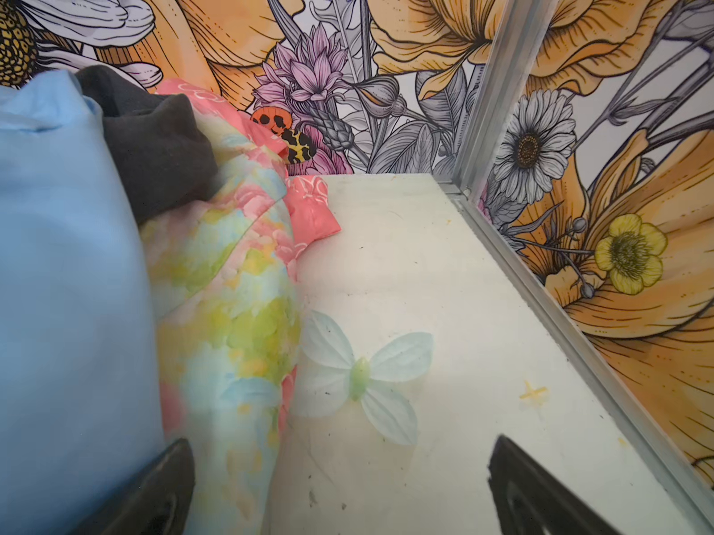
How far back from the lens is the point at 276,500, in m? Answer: 0.153 m.
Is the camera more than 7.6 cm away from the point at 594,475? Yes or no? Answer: Yes.
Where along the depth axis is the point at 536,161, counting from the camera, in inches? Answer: 14.8 in.
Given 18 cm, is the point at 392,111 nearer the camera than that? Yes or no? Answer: No.
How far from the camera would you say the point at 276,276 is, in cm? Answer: 16.5 cm.
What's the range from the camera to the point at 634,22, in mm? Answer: 273 mm.
